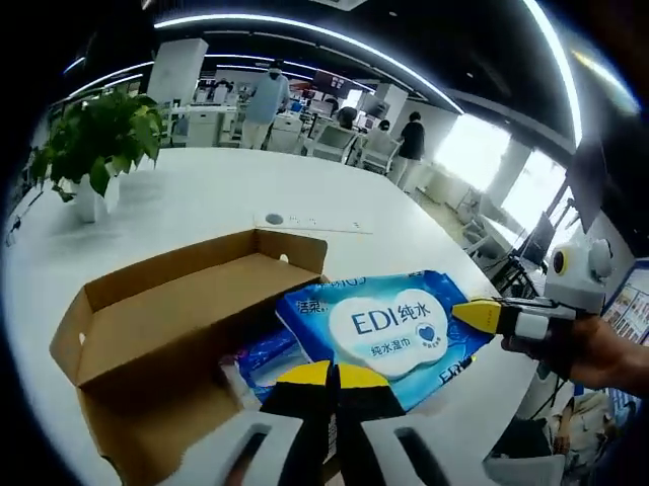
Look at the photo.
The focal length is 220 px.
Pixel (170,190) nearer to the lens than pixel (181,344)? no
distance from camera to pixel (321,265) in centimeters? roughly 24.3cm
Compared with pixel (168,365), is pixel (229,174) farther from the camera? yes
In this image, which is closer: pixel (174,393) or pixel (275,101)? pixel (174,393)
